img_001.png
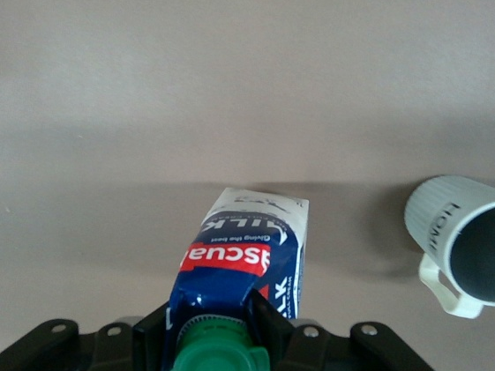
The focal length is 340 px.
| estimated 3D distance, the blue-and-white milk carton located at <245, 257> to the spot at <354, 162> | 22.1 cm |
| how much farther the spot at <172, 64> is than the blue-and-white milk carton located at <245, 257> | 18.3 cm |
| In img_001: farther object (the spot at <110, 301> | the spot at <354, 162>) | The spot at <110, 301> |
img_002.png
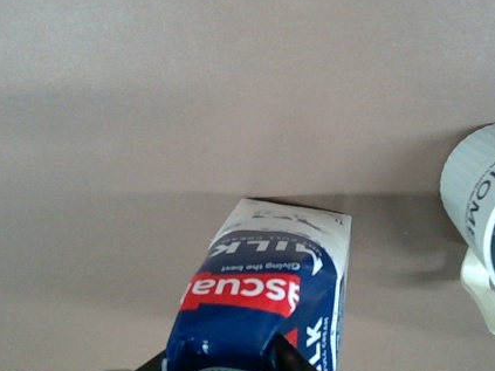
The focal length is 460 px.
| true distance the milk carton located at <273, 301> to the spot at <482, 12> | 21.9 cm |
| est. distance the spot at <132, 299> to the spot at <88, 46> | 18.6 cm |
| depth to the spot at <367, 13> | 26.8 cm |
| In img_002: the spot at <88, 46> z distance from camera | 30.2 cm |
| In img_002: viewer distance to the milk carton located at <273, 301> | 14.4 cm |
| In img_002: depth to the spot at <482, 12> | 25.8 cm |
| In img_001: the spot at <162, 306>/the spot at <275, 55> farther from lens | The spot at <275, 55> |
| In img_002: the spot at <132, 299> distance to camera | 34.9 cm |
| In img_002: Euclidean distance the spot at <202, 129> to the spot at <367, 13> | 12.5 cm |
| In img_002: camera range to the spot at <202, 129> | 30.4 cm |
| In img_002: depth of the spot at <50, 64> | 30.9 cm |
